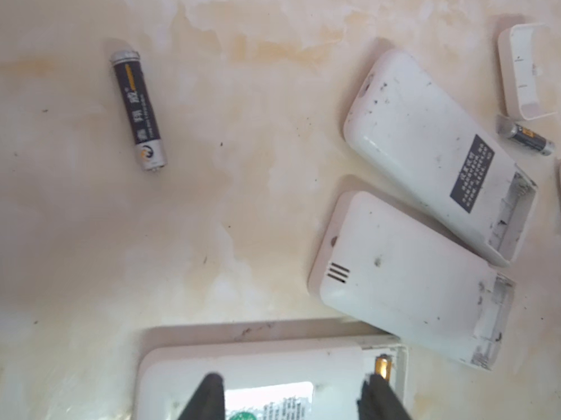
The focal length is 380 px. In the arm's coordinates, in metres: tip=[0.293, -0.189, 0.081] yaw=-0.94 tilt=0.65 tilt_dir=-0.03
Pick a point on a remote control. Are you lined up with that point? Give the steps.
Remote control: pixel (268, 364)
Going straight down, the gripper lands at: (213, 314)
Gap right in the image ≈ 0.019 m
Gap up in the image ≈ -0.018 m
Image right, in the arm's axes = (cos(yaw), sin(yaw)) = (cos(-0.94), sin(-0.94)) = (0.590, -0.808)
Image up, in the arm's axes = (-sin(yaw), cos(yaw)) = (0.808, 0.590)
Move = gap right * image right + gap up * image up = 0.019 * (0.590, -0.808) + (-0.018) * (0.808, 0.590) = (-0.003, -0.026) m
Target = tip + move = (0.293, -0.189) + (-0.003, -0.026) = (0.290, -0.215) m
Length of the move = sqrt((-0.003)^2 + (-0.026)^2) = 0.026 m
Lined up (within 0.02 m)? 0.026 >= 0.02, so no
